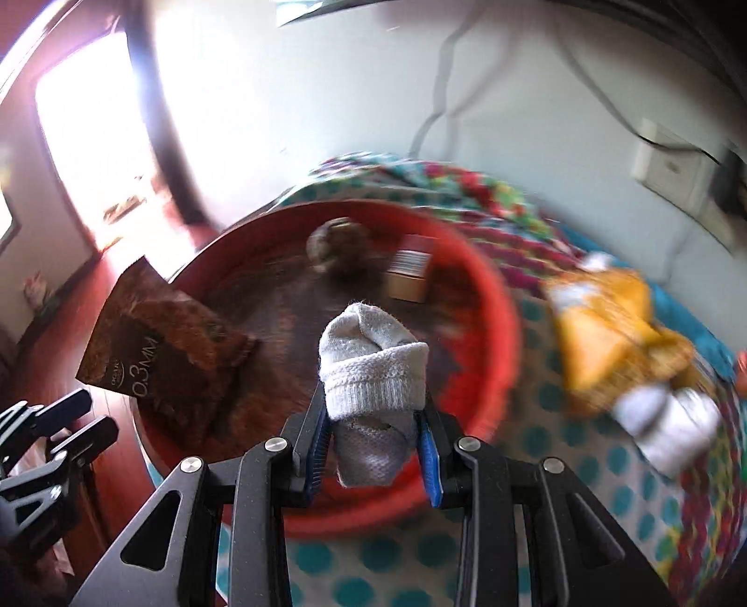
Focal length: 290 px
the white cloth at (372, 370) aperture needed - 0.03 metres
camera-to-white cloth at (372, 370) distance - 0.09 metres
